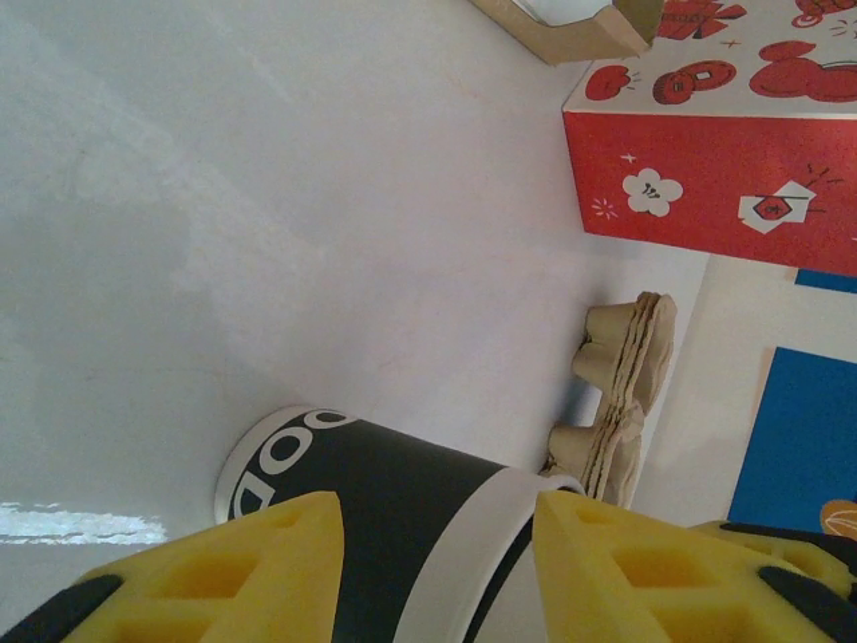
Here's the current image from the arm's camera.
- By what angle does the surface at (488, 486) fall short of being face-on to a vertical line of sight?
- 83°
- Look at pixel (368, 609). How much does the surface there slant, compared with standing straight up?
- 6°
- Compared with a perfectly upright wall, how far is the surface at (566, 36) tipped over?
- 1°
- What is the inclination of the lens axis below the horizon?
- 35°
